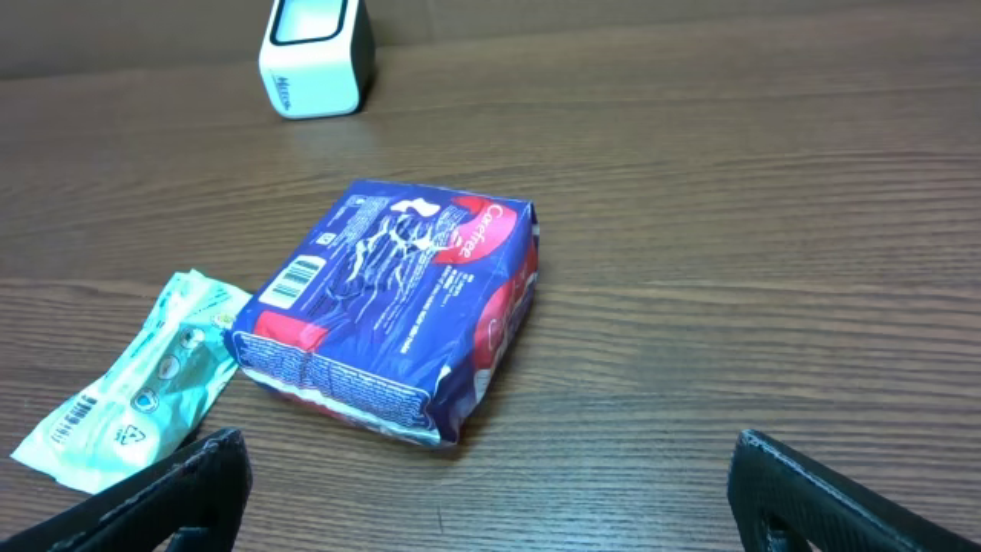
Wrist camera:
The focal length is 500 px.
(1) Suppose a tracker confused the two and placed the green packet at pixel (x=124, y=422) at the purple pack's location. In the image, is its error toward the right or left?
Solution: right
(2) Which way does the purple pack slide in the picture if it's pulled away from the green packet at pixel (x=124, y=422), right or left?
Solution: right
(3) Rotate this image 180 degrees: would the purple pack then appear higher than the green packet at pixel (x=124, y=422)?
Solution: no
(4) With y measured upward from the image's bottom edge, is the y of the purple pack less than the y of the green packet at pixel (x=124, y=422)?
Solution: no
